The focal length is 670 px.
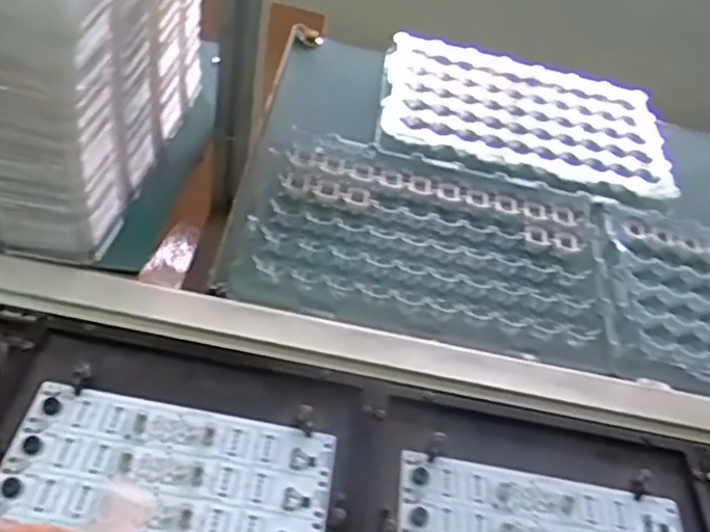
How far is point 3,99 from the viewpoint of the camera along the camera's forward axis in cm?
45.6

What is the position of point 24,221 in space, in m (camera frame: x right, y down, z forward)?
(-0.262, -0.035, 0.532)

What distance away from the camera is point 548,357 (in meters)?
0.574

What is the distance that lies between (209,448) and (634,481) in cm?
31.8

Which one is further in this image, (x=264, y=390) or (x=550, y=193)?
(x=550, y=193)

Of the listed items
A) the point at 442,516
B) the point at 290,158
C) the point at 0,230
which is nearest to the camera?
the point at 442,516

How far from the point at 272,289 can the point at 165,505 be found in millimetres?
199

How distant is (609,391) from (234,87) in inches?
17.86

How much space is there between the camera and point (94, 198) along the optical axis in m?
0.525

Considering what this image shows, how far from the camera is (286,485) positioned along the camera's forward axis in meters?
0.458

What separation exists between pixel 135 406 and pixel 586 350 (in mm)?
369

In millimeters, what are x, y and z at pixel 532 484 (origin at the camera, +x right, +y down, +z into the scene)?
(131, 161, 495)

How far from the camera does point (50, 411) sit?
46.3 cm

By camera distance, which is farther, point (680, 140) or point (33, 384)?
point (680, 140)

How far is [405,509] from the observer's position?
463mm

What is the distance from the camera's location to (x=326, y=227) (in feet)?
2.023

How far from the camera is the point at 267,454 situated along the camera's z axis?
472 millimetres

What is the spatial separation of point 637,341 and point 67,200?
491 mm

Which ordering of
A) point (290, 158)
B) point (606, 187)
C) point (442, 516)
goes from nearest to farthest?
point (442, 516) < point (290, 158) < point (606, 187)

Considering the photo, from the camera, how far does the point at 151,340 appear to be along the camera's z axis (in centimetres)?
51.6

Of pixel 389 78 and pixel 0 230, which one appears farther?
pixel 389 78

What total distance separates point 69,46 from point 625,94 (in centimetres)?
69.2

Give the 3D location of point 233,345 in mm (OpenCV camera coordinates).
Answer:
(-95, 62, 527)
